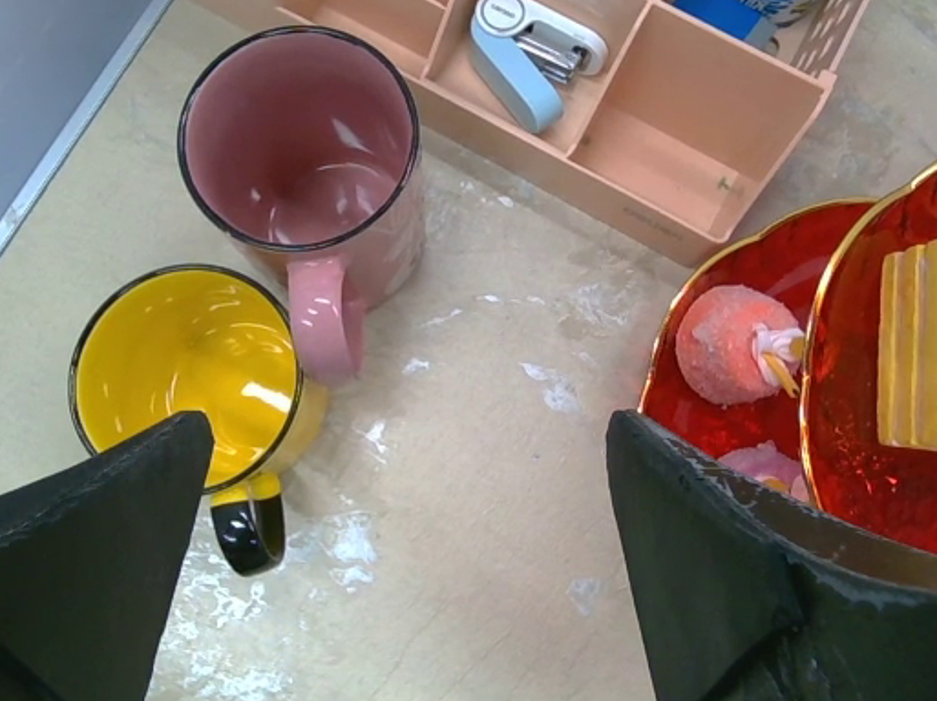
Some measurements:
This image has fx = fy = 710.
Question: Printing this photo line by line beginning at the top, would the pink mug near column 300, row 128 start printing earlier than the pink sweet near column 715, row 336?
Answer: Yes

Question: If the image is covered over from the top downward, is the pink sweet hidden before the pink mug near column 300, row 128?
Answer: No

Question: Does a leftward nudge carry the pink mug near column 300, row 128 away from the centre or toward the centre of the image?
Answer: Away from the centre

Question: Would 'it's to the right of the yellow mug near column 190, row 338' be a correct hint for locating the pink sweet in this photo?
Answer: Yes

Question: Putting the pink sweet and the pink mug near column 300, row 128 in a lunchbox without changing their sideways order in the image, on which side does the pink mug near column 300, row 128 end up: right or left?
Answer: Left

